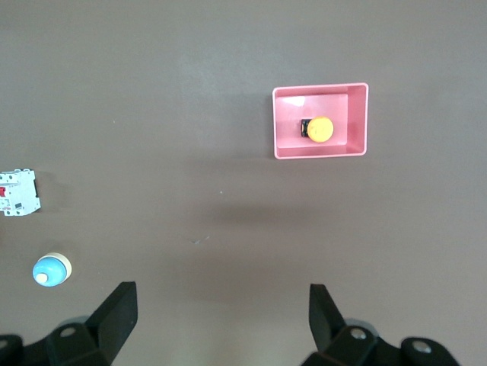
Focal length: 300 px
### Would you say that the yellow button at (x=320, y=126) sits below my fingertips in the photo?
no

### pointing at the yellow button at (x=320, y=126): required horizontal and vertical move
12.7 cm to the right, 11.4 cm up

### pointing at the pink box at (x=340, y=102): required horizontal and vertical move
18.0 cm to the right, 16.0 cm up

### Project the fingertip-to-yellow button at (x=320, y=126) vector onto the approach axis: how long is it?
29.4 cm

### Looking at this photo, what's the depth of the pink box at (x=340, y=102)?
51.2 cm

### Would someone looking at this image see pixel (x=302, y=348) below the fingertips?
yes

